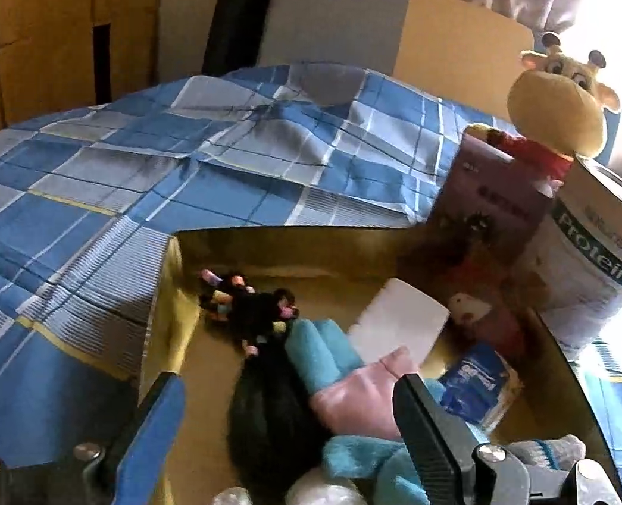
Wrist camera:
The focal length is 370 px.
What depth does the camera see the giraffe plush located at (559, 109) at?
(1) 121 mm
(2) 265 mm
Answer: (2)
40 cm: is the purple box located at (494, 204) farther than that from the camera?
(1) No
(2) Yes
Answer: (1)
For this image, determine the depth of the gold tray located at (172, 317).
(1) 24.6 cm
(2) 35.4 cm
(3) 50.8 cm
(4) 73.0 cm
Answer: (1)
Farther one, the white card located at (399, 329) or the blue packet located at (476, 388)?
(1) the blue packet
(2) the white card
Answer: (2)
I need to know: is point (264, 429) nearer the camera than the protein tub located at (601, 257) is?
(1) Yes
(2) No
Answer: (1)
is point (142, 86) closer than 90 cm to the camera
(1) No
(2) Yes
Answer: (1)
